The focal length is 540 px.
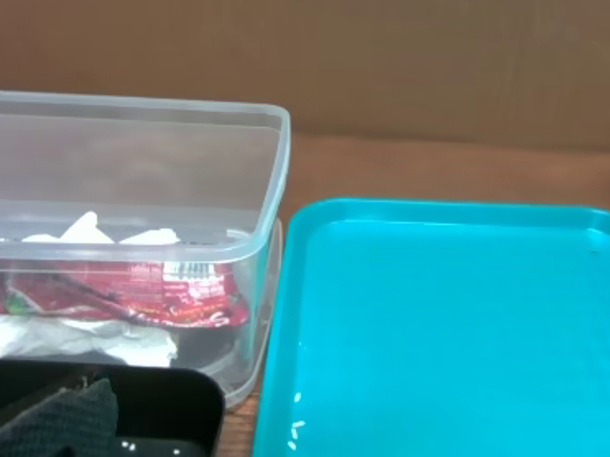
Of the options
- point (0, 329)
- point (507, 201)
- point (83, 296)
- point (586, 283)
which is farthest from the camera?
point (507, 201)

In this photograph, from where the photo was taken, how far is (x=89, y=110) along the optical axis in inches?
15.63

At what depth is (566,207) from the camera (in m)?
0.44

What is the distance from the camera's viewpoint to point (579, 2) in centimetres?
50.8

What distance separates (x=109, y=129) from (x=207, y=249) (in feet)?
0.68

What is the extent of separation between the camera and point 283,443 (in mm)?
273

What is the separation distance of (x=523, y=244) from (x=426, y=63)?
0.24 m

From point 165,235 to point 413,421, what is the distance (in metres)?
0.24

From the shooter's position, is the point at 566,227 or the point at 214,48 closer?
the point at 566,227

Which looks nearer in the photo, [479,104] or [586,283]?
[586,283]

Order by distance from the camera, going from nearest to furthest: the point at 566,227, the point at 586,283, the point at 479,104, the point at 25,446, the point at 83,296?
1. the point at 25,446
2. the point at 83,296
3. the point at 586,283
4. the point at 566,227
5. the point at 479,104

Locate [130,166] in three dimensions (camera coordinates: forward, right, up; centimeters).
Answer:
(42.5, -13.0, 4.7)

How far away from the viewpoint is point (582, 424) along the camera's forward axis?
0.914 ft

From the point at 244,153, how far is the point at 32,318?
0.18m

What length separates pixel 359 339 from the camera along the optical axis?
33.6 centimetres

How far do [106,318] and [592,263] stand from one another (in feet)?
1.15

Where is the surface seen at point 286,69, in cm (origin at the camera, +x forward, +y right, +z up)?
(58.8, -1.8, 17.4)

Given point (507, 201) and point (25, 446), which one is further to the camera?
point (507, 201)

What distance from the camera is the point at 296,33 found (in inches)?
22.22

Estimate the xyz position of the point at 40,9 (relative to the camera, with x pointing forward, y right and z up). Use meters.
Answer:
(0.586, -0.273, 0.230)

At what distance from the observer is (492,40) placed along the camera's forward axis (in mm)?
542

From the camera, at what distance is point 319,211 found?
0.44m

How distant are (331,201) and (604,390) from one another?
0.810 ft
